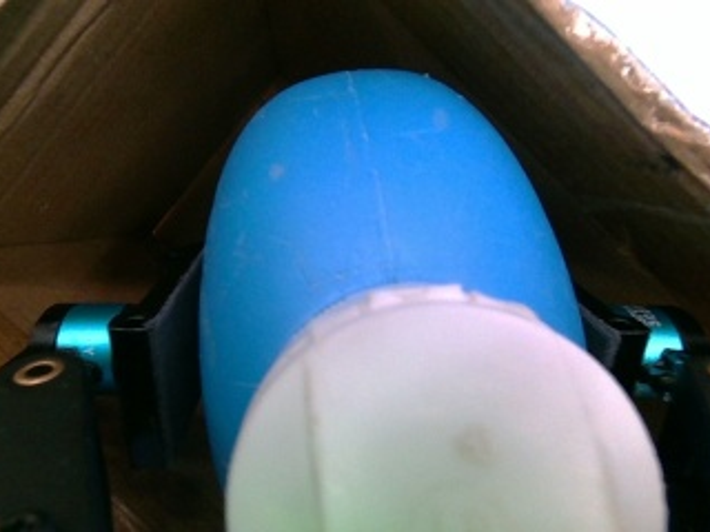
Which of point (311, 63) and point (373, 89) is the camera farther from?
Point (311, 63)
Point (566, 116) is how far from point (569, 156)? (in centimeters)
0.6 cm
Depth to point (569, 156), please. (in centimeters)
7.8 cm
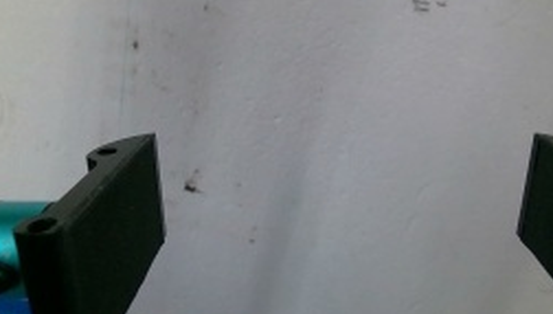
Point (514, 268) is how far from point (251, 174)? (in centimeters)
14.7 cm
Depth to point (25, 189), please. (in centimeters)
25.8 cm
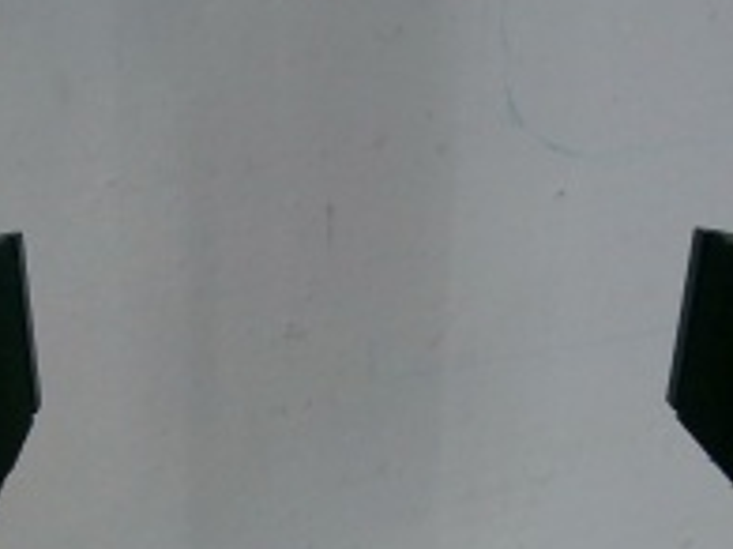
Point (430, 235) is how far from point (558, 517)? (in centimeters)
13.3 cm
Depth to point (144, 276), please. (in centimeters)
25.1 cm
